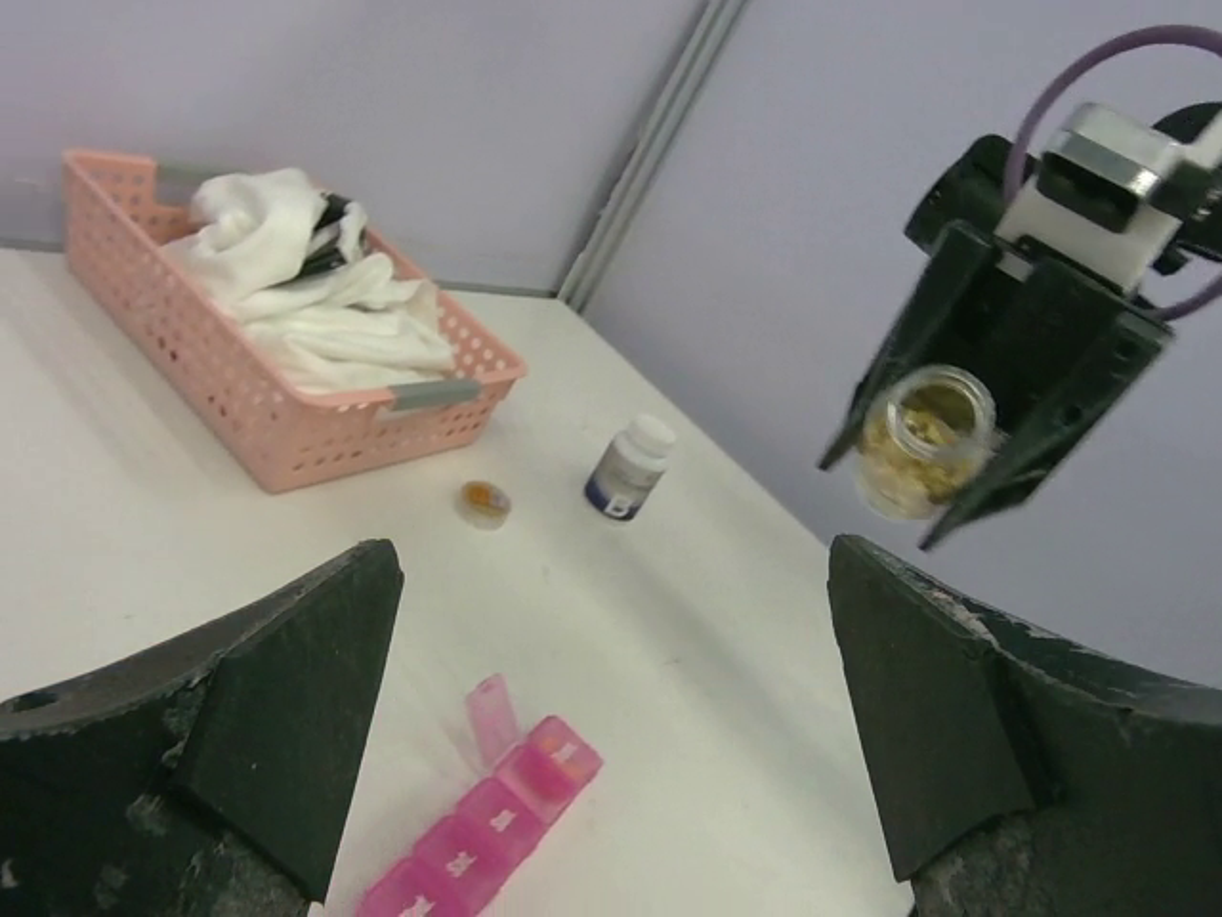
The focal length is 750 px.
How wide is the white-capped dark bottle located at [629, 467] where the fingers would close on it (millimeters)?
About 51 millimeters across.
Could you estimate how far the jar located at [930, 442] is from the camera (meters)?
Its depth is about 0.314 meters.
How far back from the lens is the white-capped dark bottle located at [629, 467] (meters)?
Maybe 0.595 meters.
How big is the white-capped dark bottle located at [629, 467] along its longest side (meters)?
Around 0.088 meters, longest side.
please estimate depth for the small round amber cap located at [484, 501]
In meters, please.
0.542 meters or so.
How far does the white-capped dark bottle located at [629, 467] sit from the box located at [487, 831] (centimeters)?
About 31.3 centimeters apart.
